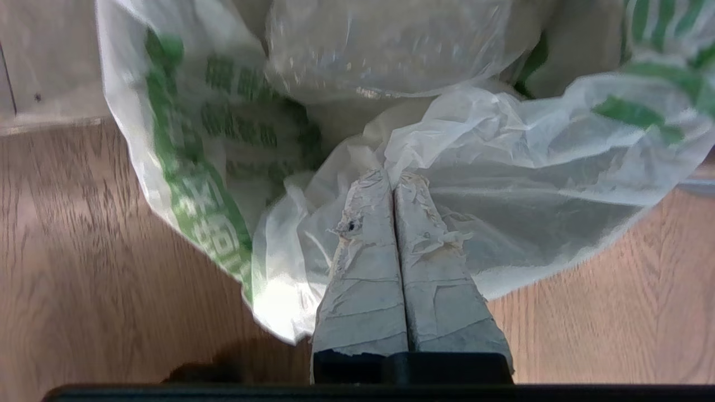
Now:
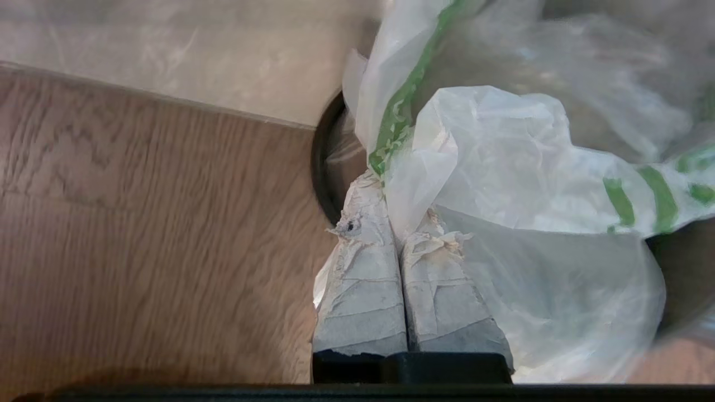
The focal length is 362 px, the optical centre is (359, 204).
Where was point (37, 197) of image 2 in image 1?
[144, 218]
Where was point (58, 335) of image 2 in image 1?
[192, 320]
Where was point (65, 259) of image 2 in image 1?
[177, 262]
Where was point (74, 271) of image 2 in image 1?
[185, 270]
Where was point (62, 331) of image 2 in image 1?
[194, 317]
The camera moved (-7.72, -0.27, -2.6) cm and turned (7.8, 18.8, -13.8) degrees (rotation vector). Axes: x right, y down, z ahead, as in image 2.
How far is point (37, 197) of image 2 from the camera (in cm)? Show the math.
Same point in image 1: (144, 218)
Lens distortion: small
With the camera's turn undone = (144, 218) rotated by (-7.8, -18.8, 13.8) degrees = (-69, 194)
Parallax in x = -69 − 37 = -106 px
Pixels from centre = -69 − 359 = -428 px
Depth = (focal length × move right − pixels from centre × move ahead) ÷ parallax = (362 × (-7.72) − (-428) × (-2.6)) ÷ (-106) = (-2794.64 − 1112.8) ÷ (-106) = -3907.44 ÷ (-106) = 36.9 cm
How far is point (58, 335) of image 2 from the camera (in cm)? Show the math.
Same point in image 1: (192, 320)
Lens distortion: small
With the camera's turn undone = (192, 320) rotated by (-7.8, -18.8, 13.8) degrees = (-43, 342)
Parallax in x = -43 − 58 = -101 px
Pixels from centre = -43 − 359 = -402 px
Depth = (focal length × move right − pixels from centre × move ahead) ÷ parallax = (362 × (-7.72) − (-402) × (-2.6)) ÷ (-101) = (-2794.64 − 1045.2) ÷ (-101) = -3839.84 ÷ (-101) = 38.0 cm
